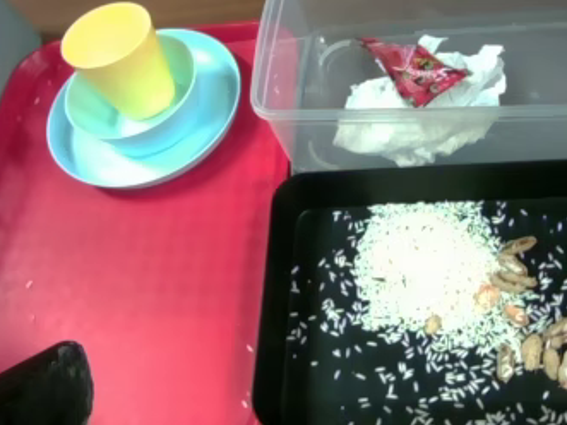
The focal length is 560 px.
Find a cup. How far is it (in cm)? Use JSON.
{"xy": [112, 50], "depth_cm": 45.5}
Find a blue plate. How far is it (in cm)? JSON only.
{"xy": [93, 161], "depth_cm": 49.9}
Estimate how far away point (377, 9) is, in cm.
51.7
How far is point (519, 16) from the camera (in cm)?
51.5
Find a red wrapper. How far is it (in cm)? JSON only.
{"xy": [423, 76], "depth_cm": 44.9}
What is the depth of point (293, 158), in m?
0.45
